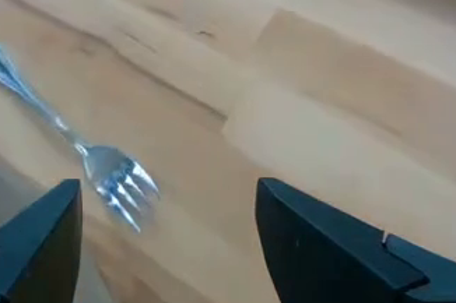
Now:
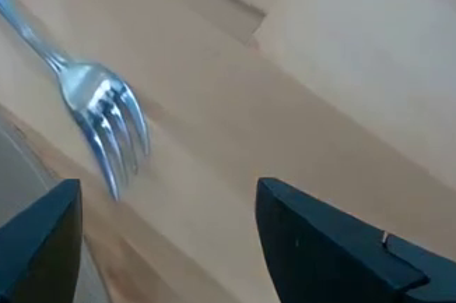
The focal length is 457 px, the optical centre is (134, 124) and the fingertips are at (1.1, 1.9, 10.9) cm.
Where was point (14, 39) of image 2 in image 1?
[45, 129]
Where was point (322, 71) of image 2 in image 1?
[267, 154]
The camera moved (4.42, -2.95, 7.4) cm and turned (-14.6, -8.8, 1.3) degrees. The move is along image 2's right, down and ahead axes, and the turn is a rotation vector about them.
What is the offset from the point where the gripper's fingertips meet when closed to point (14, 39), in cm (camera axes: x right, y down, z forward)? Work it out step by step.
Match in image 1: (45, 129)
Lens distortion: small
Corrected for the turn = (45, 129) rotated by (14.6, 8.8, -1.3) degrees = (114, 12)
Shift in x = 114 - 14 = 100 px
Pixels from centre = 114 - 134 = -20 px
Depth = (focal length × move right - pixels from centre × move ahead) / shift = (457 × 4.42 - (-20) × 7.4) / 100 = (2019.94 - (-148)) / 100 = 2167.94 / 100 = 21.7 cm
Right of the camera = (x - centre x) × depth / focal length = (14 - 134) × 21.7 / 457 = -5.7 cm
Down from the camera = (y - centre y) × depth / focal length = (39 - 124) × 21.7 / 457 = -4.0 cm
From the fingertips = (right, down, depth) - fingertips = (-5.7, -4.0, 21.7) - (1.1, 1.9, 10.9) = (-6.8, -5.9, 10.8) cm
Would closing now pinch that exact spot? no
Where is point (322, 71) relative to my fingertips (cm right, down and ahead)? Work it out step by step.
Match in image 1: (267, 154)
Lens distortion: small
Corrected for the turn = (267, 154) rotated by (14.6, 8.8, -1.3) degrees = (350, 30)
Shift in y = 30 - 71 = -41 px
Pixels from centre = 30 - 124 = -94 px
Depth = (focal length × move down - pixels from centre × move ahead) / shift = (457 × (-2.95) - (-94) × 7.4) / (-41) = (-1348.15 - (-695.6)) / (-41) = -652.55 / (-41) = 15.9 cm
Right of the camera = (x - centre x) × depth / focal length = (322 - 134) × 15.9 / 457 = 6.5 cm
Down from the camera = (y - centre y) × depth / focal length = (71 - 124) × 15.9 / 457 = -1.8 cm
From the fingertips = (right, down, depth) - fingertips = (6.5, -1.8, 15.9) - (1.1, 1.9, 10.9) = (5.4, -3.7, 5.0) cm
Would closing now pinch that exact spot? no
